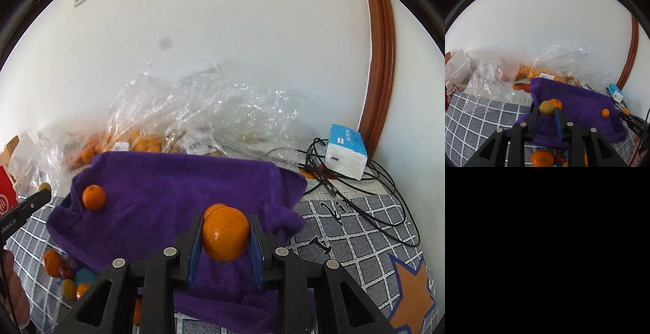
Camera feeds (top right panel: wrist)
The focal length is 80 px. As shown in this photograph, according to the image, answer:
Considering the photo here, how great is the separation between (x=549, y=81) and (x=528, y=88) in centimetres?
7.7

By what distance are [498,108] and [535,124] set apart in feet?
0.46

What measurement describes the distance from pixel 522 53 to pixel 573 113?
334 millimetres

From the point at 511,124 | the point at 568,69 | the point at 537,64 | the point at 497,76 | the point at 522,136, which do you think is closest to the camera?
the point at 522,136

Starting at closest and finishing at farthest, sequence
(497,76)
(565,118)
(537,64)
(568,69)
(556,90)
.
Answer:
(565,118), (497,76), (556,90), (537,64), (568,69)

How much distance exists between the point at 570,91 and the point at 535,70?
0.16 m

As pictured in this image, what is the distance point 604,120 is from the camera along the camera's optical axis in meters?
0.21

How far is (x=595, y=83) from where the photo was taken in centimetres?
36.8

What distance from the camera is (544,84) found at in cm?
26.5

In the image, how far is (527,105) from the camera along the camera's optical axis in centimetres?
21.3

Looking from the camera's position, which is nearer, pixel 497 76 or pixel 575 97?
pixel 497 76

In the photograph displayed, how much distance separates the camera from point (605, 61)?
14.73 inches

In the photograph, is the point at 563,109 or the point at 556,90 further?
the point at 556,90

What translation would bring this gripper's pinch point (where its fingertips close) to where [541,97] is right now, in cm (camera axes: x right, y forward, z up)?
(-1.4, 9.7, 1.1)

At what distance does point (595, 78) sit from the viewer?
0.35 meters

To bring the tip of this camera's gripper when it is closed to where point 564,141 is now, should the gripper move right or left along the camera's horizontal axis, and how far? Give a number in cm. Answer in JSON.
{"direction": "right", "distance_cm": 1.9}

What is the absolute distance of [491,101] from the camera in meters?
0.17

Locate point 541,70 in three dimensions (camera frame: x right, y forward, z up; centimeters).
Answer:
(-2.0, 31.8, 7.7)

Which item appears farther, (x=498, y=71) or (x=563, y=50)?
(x=563, y=50)

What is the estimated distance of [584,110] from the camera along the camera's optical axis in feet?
0.77

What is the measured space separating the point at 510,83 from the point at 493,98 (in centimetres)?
6.5

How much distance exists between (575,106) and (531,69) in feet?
0.71

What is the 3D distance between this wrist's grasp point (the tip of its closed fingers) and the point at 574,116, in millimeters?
119

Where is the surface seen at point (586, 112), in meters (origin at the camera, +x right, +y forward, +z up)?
(0.131, 0.228, -0.076)

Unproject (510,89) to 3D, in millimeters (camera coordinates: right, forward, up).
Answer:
(-88, 182, -1)

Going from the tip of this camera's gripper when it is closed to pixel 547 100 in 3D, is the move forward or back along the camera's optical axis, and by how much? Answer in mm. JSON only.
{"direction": "forward", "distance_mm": 106}

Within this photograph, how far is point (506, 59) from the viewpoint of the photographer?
27.4cm
